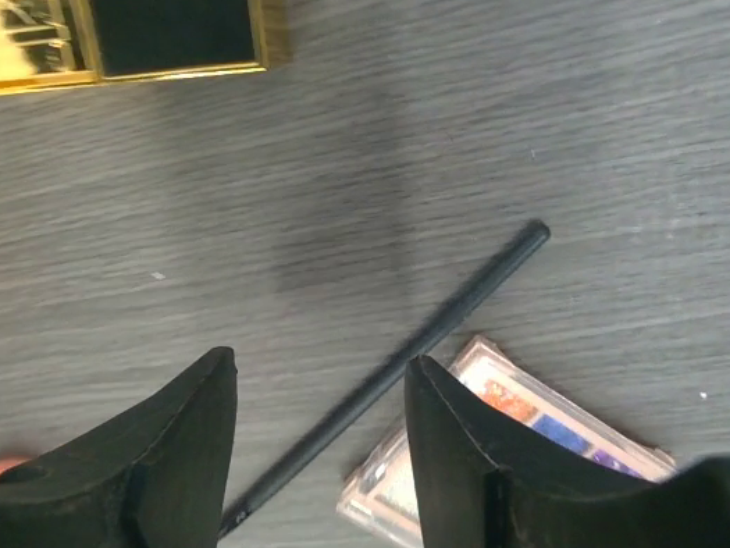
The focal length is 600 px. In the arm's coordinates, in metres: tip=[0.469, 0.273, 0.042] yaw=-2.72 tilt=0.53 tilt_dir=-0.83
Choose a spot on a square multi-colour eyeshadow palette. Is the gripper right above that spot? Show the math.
Square multi-colour eyeshadow palette: pixel (376, 502)
Where the gripper would land: (334, 329)
Offset right in the picture ≈ 0.014 m
Offset up in the picture ≈ -0.060 m
Picture right, in the arm's axes = (cos(yaw), sin(yaw)) = (cos(-2.72), sin(-2.72)) = (-0.912, -0.409)
Picture up, in the arm's axes = (-sin(yaw), cos(yaw)) = (0.409, -0.912)
Move = offset right × picture right + offset up × picture up = 0.014 × (-0.912, -0.409) + (-0.060) × (0.409, -0.912) = (-0.037, 0.049) m
Goal = tip + move = (0.469, 0.273) + (-0.037, 0.049) = (0.432, 0.322) m
Length of the move = √((-0.037)² + 0.049²) = 0.061 m
Lined up (within 0.02 m)? 0.061 ≥ 0.02, so no
